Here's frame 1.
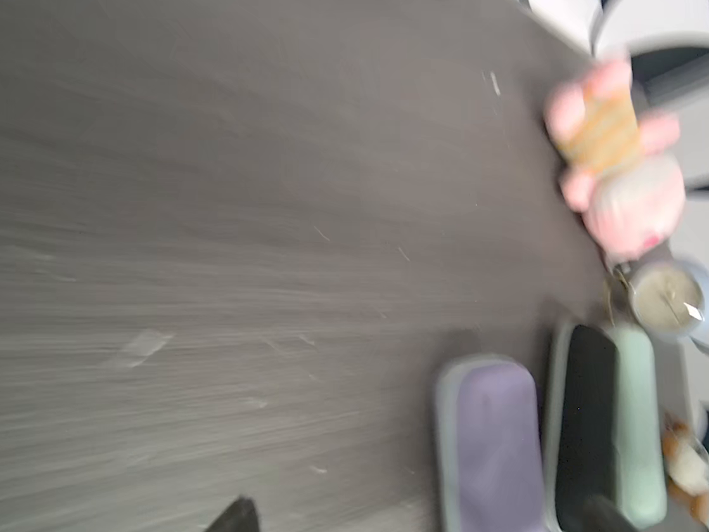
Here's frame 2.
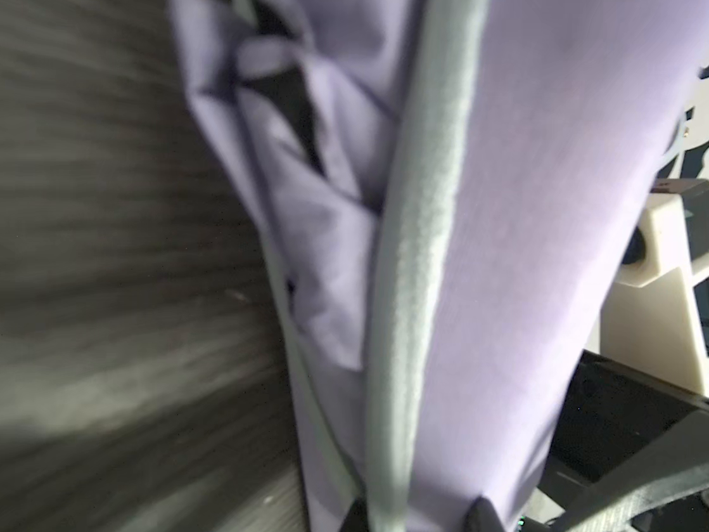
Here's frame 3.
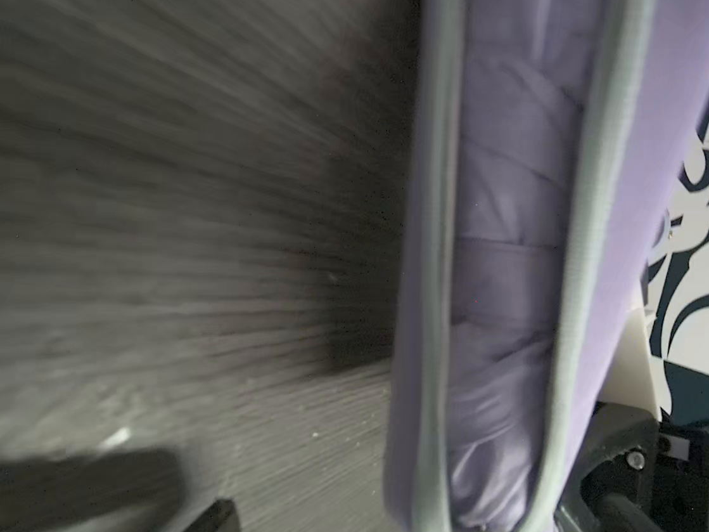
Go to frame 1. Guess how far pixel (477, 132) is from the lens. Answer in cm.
Approx. 39 cm.
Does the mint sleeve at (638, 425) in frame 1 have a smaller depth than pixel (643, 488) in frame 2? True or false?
False.
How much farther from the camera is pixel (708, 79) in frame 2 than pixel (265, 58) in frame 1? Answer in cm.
28 cm.
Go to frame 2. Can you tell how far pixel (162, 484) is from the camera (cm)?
Approx. 7 cm.
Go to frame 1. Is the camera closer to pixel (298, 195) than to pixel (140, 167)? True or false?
False.
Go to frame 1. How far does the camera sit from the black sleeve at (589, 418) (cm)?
Approx. 34 cm.
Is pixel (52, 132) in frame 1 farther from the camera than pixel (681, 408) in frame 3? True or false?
False.
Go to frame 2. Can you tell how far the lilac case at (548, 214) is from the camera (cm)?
Approx. 5 cm.
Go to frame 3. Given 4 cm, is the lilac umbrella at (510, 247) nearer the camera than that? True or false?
False.
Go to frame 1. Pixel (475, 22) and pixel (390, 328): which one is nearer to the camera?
Pixel (390, 328).
